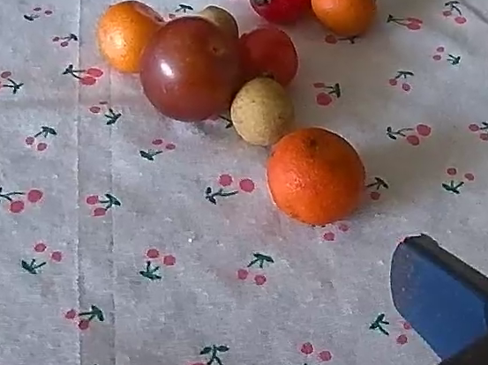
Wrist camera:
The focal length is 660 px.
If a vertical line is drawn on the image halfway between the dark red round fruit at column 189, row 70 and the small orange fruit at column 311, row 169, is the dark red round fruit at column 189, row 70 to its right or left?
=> left
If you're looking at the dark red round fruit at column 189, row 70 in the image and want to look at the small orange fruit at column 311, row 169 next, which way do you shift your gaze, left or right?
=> right
